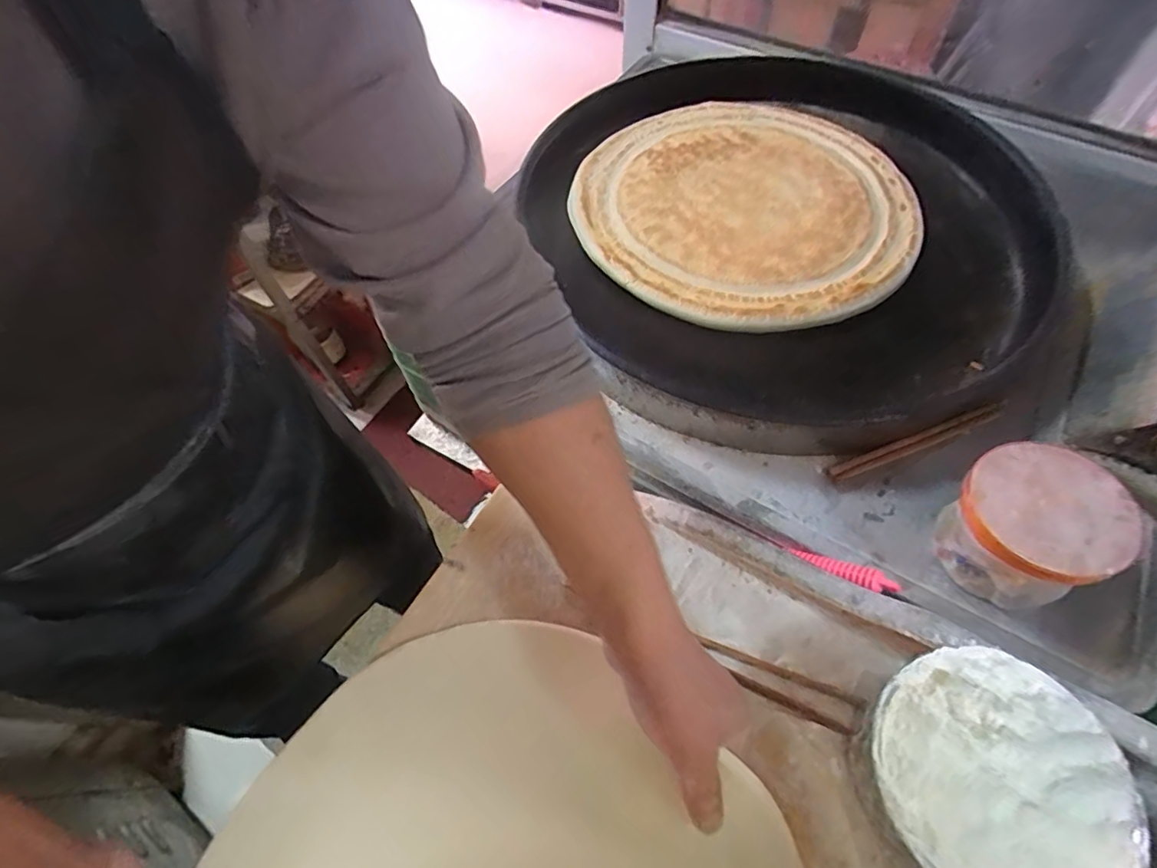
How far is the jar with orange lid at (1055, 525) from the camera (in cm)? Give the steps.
Endpoints: (935, 525), (1150, 526)
Real span ≈ 15.6 cm
Apparent span = √((1150 − 935)² + (526 − 525)²) = 215 px
Focal length ≈ 550 px
Depth = focal length × real span / apparent span = 550 × 15.6 / 215 = 39.9 cm
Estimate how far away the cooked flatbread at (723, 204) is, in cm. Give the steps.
Endpoints: (567, 204), (925, 231)
Real span ≈ 40.1 cm
Apparent span = √((925 − 567)² + (231 − 204)²) = 359 px
Depth = focal length × real span / apparent span = 550 × 40.1 / 359 = 61.4 cm
